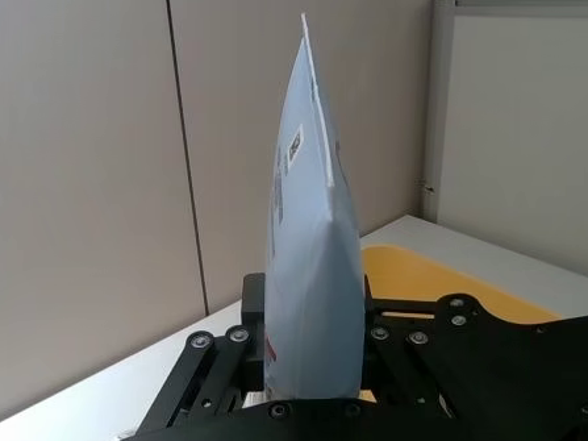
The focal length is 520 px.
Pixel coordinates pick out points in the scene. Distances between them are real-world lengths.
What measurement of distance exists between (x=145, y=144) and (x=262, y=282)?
1.328ft

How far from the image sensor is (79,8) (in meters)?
0.444

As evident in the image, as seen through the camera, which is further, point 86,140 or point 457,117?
point 457,117

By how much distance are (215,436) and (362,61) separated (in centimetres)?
68.1

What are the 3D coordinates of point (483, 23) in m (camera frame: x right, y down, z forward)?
(0.273, -0.285, 0.752)

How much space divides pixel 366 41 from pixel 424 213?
0.351 m

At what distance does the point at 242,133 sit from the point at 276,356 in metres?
0.515

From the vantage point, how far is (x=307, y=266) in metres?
0.115

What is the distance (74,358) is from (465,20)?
2.290 feet

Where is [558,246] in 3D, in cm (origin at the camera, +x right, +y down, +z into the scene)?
(39.6, 4.0, 77.7)

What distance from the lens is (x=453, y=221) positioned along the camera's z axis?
900 millimetres

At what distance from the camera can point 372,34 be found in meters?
0.728

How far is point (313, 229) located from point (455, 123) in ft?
2.575

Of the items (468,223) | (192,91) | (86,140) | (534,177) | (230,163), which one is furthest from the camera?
(468,223)

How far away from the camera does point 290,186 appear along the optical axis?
0.414ft

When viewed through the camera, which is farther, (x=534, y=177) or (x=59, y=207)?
(x=534, y=177)

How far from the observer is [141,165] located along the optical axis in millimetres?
541

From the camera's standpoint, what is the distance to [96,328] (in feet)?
1.847

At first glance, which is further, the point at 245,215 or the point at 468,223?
the point at 468,223

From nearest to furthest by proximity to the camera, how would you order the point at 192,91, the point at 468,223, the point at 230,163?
the point at 192,91 → the point at 230,163 → the point at 468,223

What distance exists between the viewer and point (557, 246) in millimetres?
779

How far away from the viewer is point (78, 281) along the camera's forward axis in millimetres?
527

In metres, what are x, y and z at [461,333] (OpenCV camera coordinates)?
(0.061, 0.041, 0.189)
